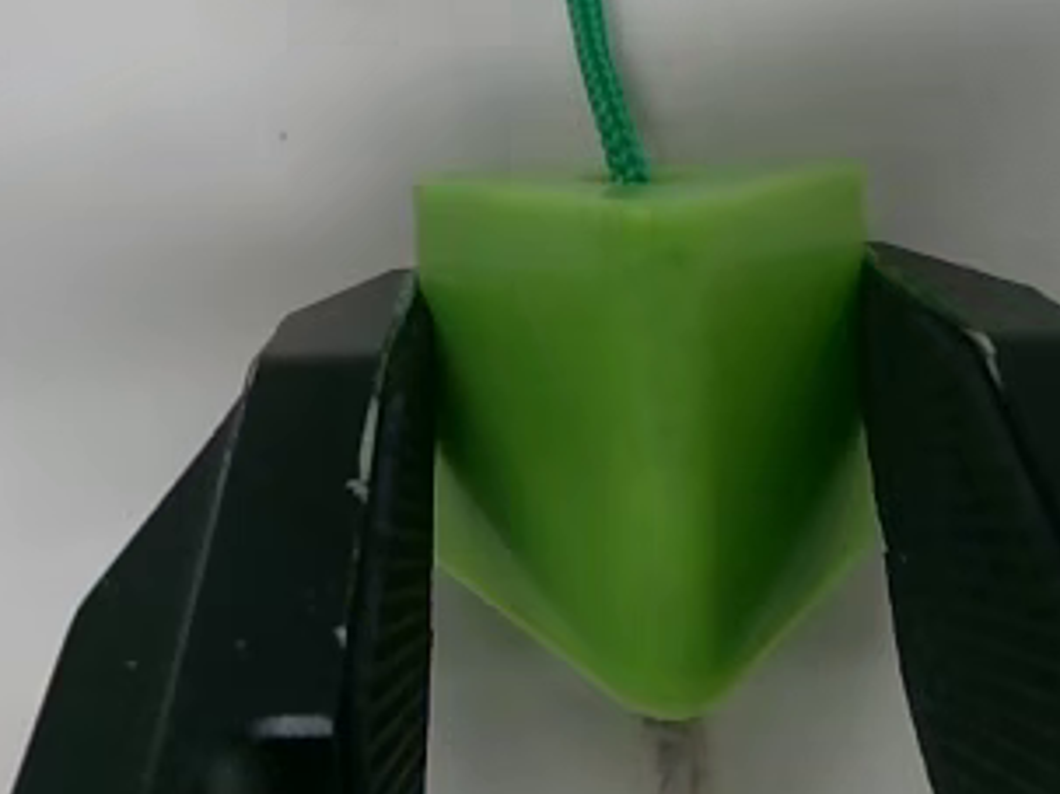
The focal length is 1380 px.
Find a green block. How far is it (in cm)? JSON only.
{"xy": [655, 501], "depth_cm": 8.1}
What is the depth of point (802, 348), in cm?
8.8
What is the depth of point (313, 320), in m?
0.09
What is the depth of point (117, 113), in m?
0.11
